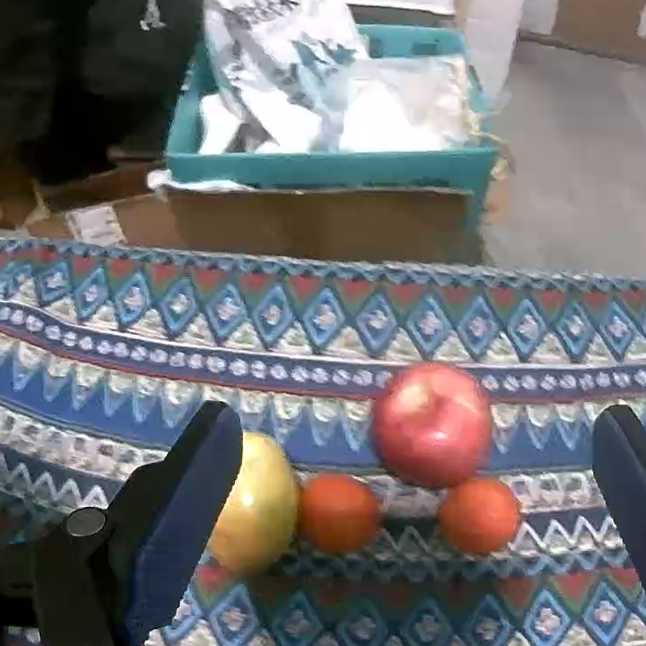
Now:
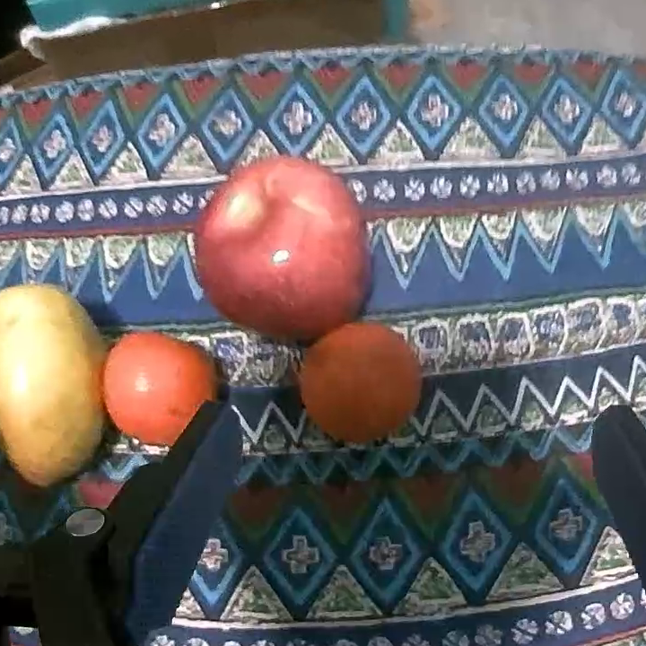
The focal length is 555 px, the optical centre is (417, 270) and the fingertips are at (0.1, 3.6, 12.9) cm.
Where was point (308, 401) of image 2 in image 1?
[443, 526]
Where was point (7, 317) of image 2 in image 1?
[249, 458]
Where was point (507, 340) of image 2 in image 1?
[570, 491]
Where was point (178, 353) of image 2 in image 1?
[354, 490]
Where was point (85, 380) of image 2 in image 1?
[291, 505]
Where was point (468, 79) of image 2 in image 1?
[552, 302]
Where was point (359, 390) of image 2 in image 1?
[478, 521]
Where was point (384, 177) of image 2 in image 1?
[490, 372]
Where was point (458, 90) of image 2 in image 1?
[544, 310]
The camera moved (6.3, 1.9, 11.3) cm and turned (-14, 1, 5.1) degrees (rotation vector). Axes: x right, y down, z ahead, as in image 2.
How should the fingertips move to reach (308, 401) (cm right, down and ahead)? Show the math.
Same point in image 1: (443, 526)
Lens distortion: too large to triangulate
Estimated depth ≈ 19.8 cm
Right of the camera ≈ -4.0 cm
Down from the camera ≈ 4.8 cm
From the fingertips = (right, down, depth) - fingertips = (-4.0, 4.8, 19.8) - (0.1, 3.6, 12.9) = (-4.1, 1.2, 6.9) cm
Is that point where the fingertips would close? no
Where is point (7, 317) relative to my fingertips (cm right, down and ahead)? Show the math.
Same point in image 1: (249, 458)
Lens distortion: too large to triangulate
Estimated depth ≈ 17.0 cm
Right of the camera ≈ -15.7 cm
Down from the camera ≈ 1.8 cm
From the fingertips = (right, down, depth) - fingertips = (-15.7, 1.8, 17.0) - (0.1, 3.6, 12.9) = (-15.8, -1.8, 4.1) cm
Is that point where the fingertips would close? no
